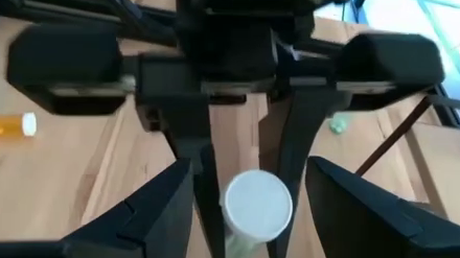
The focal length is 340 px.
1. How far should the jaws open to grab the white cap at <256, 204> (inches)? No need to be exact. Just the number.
1
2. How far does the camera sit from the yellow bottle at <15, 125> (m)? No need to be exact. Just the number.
0.38
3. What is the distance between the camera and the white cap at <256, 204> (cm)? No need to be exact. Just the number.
11
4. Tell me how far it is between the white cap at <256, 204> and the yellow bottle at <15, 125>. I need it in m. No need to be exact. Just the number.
0.37
